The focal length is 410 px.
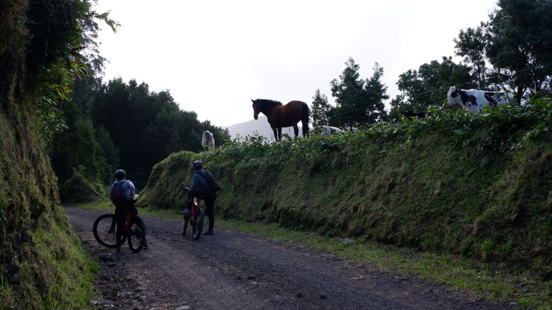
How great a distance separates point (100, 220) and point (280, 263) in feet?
15.4

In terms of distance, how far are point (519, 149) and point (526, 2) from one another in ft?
66.1

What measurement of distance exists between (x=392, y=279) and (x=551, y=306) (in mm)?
2053

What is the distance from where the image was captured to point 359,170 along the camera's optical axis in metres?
10.6

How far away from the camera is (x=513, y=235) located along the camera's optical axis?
592 cm

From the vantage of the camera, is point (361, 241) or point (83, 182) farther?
point (83, 182)

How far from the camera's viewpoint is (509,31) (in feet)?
73.1

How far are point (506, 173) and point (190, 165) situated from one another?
53.8 ft

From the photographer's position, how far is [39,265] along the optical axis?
4.63 metres

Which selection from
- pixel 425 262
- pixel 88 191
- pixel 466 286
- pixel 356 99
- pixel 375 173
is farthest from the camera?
pixel 356 99

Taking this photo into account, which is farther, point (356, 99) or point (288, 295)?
point (356, 99)

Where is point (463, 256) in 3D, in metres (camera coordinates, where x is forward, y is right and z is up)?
(6.38, 2.88, -1.57)

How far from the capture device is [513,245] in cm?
583

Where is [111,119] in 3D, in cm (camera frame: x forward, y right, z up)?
(5194, -2056, 443)

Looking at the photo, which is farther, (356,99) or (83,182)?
(356,99)

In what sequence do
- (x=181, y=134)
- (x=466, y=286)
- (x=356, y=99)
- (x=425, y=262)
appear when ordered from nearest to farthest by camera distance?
(x=466, y=286) → (x=425, y=262) → (x=356, y=99) → (x=181, y=134)

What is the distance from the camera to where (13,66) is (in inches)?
258

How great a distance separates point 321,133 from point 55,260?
10270 mm

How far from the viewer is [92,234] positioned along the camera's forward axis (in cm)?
1155

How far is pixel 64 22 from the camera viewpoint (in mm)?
7629

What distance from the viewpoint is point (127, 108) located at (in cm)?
5341

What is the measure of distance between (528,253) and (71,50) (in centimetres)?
841

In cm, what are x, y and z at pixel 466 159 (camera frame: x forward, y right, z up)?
(779, 358, -8)
